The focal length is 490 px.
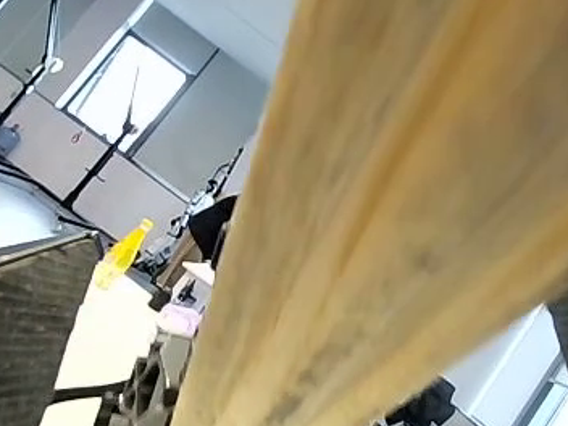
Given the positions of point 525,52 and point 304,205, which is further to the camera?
point 304,205

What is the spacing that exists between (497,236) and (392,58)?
0.076 feet

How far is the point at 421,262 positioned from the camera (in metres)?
0.06

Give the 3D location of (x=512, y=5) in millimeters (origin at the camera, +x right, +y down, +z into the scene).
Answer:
(18, -16, 37)

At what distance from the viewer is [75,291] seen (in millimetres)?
95

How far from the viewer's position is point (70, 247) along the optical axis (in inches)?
3.70

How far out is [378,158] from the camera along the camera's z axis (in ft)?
0.17

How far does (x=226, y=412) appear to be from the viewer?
0.383 ft

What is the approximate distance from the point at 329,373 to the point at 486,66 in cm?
6.3

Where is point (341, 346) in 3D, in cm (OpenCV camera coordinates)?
(0.9, 2.2, 7.9)

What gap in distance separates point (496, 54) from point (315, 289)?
4.0cm

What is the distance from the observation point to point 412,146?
0.05 m

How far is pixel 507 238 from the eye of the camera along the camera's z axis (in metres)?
0.05

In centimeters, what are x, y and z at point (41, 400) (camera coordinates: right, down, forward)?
(-4.1, 3.2, 8.6)

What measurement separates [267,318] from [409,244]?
33mm

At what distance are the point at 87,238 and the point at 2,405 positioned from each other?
3.4cm

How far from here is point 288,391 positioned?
96mm

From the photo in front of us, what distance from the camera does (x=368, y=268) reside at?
62mm
